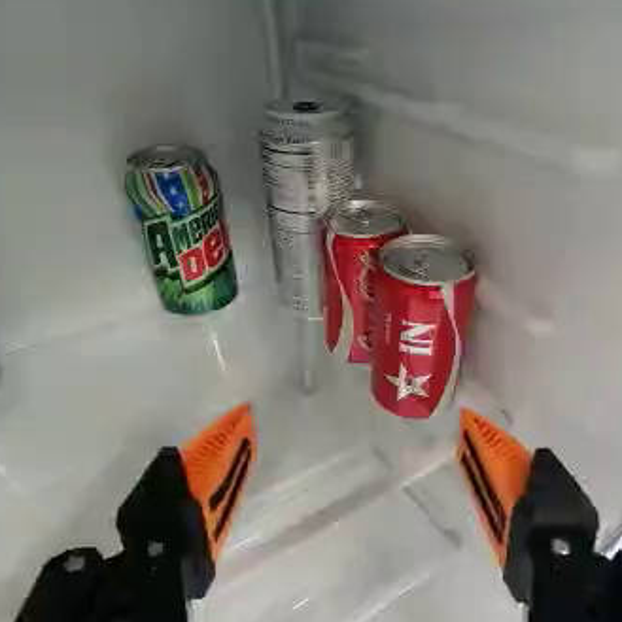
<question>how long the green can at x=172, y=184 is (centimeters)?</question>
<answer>It measures roughly 12.6cm.</answer>
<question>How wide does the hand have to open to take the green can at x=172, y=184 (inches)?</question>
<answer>Best guess: 2.3in.</answer>
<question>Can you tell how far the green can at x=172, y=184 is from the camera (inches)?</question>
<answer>Approximately 12.0in.</answer>
